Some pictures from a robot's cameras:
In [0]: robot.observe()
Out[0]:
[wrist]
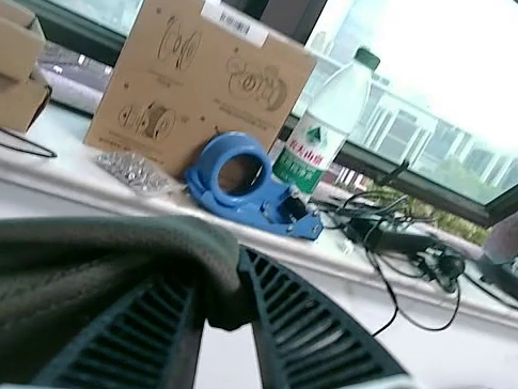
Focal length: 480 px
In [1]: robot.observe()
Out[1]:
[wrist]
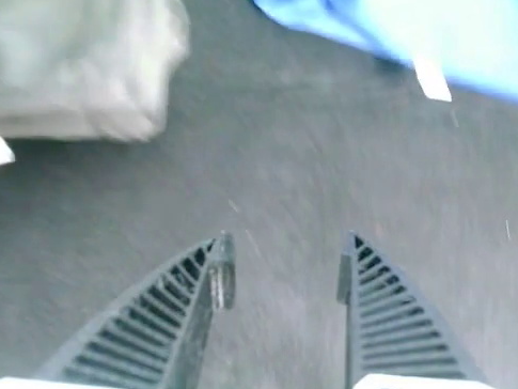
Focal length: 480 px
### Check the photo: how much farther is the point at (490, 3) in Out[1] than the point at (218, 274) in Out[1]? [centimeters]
approx. 12.8 cm

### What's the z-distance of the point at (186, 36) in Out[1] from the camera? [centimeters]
approx. 22.6 cm

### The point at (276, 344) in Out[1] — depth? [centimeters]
approx. 22.8 cm

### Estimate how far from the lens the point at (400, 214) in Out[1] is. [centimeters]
approx. 24.2 cm

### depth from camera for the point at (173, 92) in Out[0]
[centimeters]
approx. 54.4 cm

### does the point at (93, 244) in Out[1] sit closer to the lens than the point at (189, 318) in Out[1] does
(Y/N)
N

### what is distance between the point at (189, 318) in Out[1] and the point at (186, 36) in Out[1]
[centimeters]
approx. 16.2 cm

